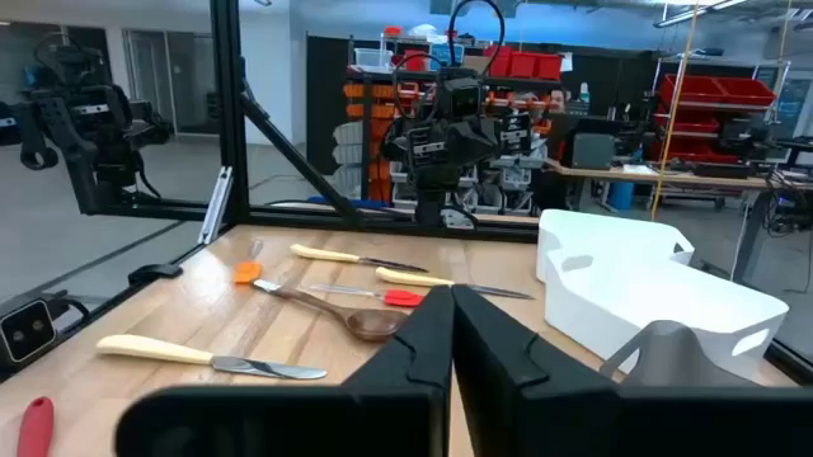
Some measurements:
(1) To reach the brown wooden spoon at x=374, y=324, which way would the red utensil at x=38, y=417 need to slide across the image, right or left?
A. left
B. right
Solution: B. right
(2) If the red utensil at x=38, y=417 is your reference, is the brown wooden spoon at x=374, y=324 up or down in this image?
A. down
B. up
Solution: B. up
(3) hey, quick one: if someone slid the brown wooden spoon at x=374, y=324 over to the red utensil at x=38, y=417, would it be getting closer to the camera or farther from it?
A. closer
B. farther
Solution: A. closer
